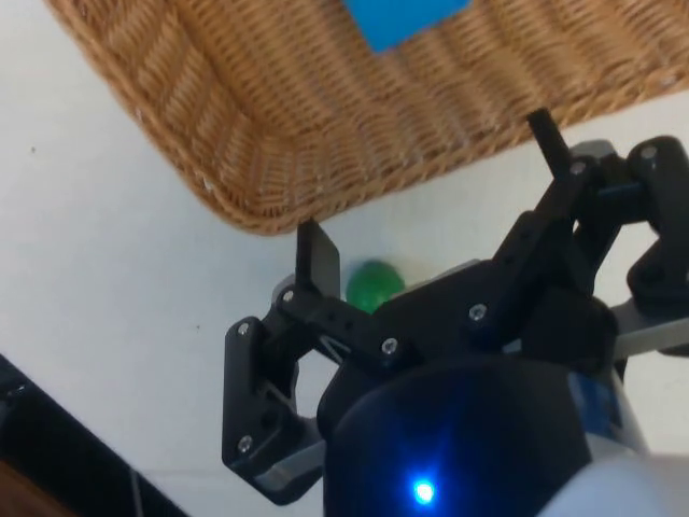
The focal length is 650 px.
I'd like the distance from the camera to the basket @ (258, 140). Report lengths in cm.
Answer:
Around 38.7 cm.
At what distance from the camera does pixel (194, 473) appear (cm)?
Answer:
Around 69.8 cm.
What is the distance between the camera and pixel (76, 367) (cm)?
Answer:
Around 58.2 cm.
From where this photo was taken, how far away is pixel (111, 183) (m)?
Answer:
Around 0.441 m.
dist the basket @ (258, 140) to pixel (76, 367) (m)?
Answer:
Around 0.315 m.
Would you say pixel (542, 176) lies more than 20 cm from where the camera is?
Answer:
Yes.
